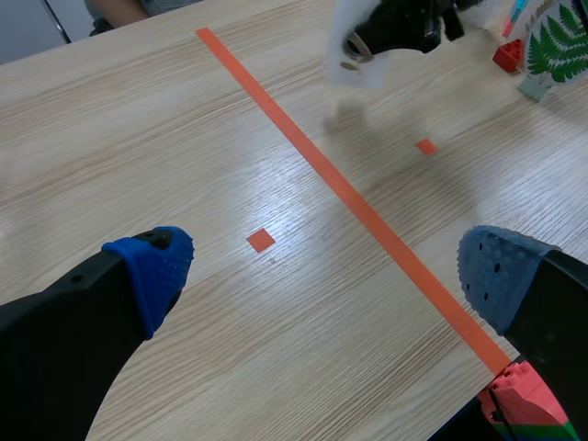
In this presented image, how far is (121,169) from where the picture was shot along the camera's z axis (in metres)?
0.379

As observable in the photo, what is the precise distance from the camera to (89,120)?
41.2cm

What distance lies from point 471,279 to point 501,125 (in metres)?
0.402

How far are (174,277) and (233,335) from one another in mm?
212

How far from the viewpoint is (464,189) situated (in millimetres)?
380

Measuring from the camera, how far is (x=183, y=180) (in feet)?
1.231

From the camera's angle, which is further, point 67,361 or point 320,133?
point 320,133

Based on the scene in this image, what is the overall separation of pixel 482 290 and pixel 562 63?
1.483 ft

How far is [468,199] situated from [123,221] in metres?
0.349

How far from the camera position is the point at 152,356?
28.9 cm

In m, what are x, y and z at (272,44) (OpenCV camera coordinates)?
(-0.033, -0.251, 0.490)

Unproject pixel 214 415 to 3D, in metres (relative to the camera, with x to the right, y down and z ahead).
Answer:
(-0.062, 0.142, 0.270)

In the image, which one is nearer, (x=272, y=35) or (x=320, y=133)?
(x=320, y=133)

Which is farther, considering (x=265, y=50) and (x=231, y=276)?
(x=265, y=50)

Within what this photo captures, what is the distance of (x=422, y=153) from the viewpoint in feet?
1.321

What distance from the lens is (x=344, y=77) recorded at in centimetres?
38.8

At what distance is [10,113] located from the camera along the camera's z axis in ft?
1.357
